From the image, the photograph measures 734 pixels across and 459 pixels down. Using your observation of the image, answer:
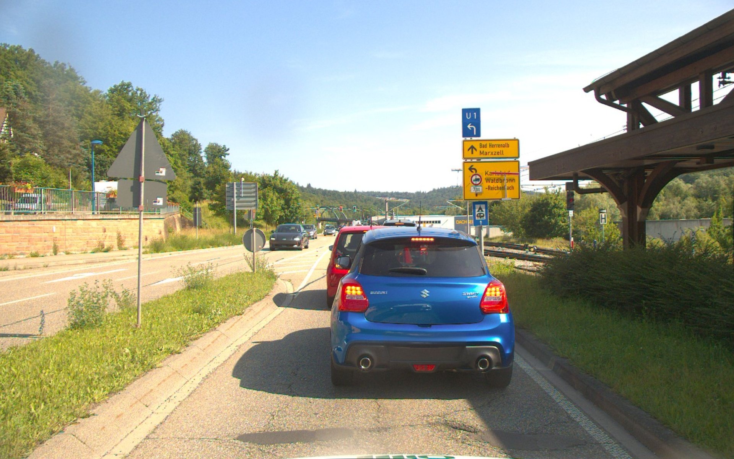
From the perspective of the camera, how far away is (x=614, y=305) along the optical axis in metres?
10.3

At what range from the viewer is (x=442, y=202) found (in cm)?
1980

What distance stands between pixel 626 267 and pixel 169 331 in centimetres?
656

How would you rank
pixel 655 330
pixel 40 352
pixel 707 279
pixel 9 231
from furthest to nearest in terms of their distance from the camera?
pixel 9 231, pixel 655 330, pixel 707 279, pixel 40 352

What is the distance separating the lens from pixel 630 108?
13.1 m

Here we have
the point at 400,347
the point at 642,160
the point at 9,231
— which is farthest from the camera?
the point at 9,231

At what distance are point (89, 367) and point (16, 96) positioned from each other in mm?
78147

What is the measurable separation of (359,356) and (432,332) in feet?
2.24

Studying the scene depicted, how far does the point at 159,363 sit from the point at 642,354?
498 centimetres

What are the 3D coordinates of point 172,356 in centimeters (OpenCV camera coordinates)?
(-211, 131, 650)

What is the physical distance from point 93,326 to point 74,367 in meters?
2.19

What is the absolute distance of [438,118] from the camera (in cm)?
1961

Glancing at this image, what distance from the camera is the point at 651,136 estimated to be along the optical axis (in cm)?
970

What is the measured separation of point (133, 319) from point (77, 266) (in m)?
14.6

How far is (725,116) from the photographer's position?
7927mm

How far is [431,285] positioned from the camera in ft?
18.1

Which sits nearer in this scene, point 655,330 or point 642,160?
point 655,330

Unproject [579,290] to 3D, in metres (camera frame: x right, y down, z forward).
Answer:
(3.75, 1.12, 11.23)

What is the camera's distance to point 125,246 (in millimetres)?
31276

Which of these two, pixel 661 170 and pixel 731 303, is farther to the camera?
pixel 661 170

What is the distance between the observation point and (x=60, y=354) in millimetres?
6241

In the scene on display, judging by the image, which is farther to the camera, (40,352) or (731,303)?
(731,303)

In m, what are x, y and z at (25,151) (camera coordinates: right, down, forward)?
(-40.22, -8.15, 71.44)
